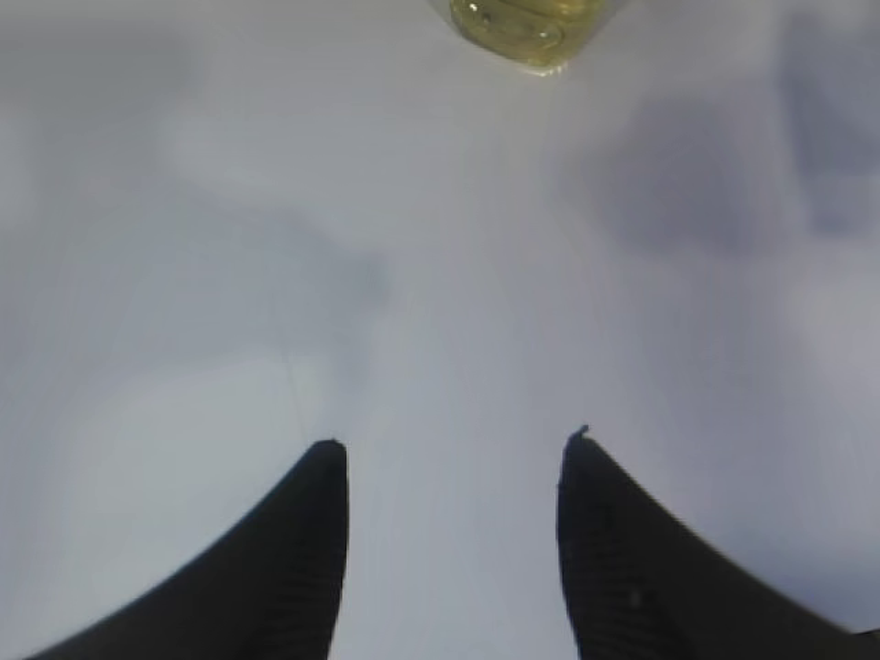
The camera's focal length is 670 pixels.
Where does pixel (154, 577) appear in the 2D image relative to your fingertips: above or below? below
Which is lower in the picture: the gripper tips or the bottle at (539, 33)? the gripper tips
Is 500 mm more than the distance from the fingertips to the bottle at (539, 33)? yes
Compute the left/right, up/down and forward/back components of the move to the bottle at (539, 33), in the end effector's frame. right: 38 mm; up: 78 mm; forward: 203 mm
